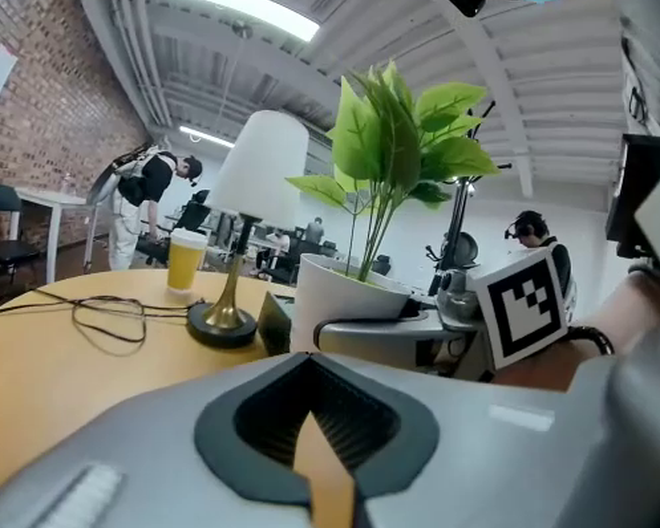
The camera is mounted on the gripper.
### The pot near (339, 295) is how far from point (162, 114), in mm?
4844mm

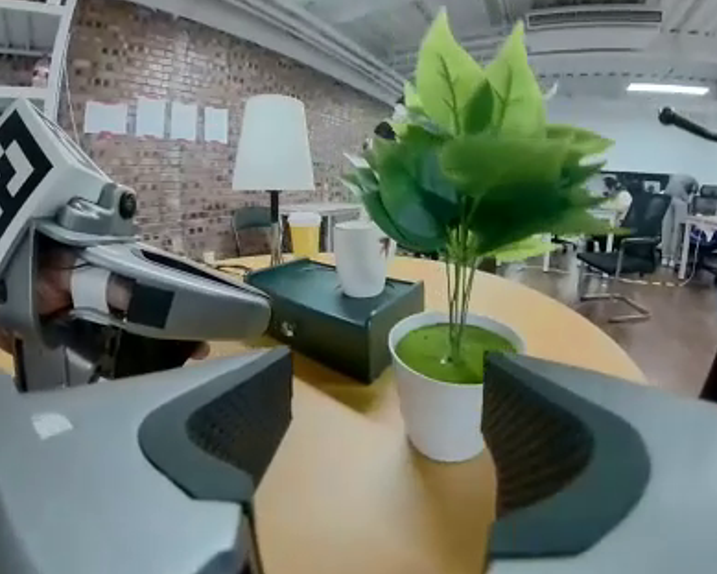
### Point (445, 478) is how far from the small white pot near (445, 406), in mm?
66mm

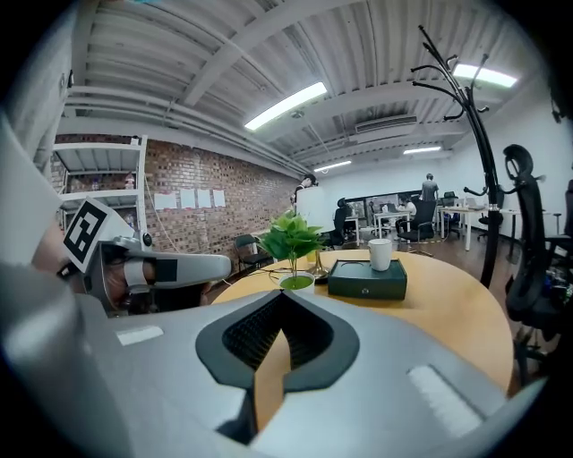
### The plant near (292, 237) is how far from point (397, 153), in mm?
5726mm

